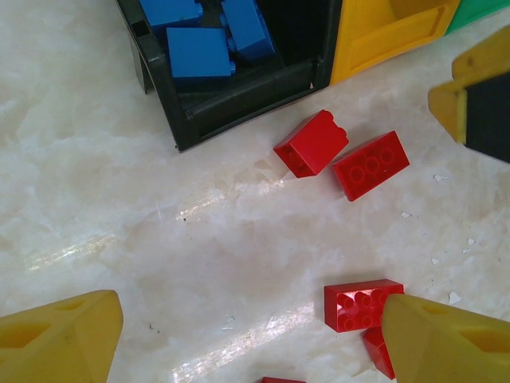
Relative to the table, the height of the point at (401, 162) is 2.3 cm.
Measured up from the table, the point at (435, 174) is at 0.0 cm.
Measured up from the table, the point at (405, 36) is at 3.8 cm.
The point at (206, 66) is 3.5 cm above the table.
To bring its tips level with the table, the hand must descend 14.4 cm.
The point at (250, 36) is 4.8 cm above the table.
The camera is 23.4 cm above the table.
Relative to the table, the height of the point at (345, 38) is 5.8 cm.
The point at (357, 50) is 4.3 cm above the table.
